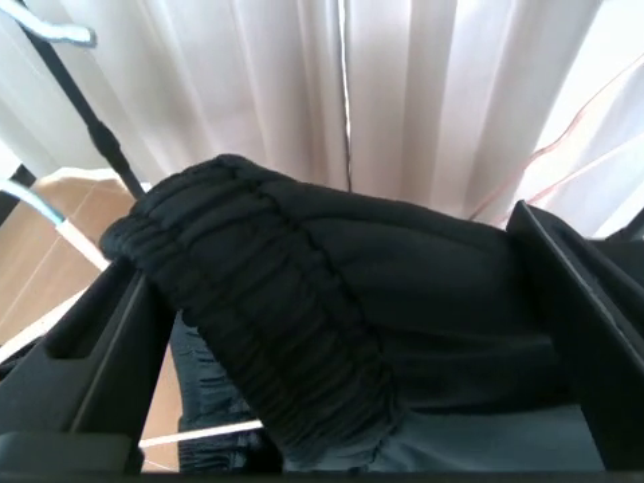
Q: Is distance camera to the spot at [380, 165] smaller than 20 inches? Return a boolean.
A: false
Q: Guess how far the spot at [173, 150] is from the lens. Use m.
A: 1.260 meters
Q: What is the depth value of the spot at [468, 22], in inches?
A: 28.8 inches
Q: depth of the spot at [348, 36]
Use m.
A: 0.807 meters
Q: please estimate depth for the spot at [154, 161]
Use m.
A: 1.334 meters
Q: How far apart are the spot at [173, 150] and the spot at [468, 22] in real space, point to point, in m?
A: 0.876 meters
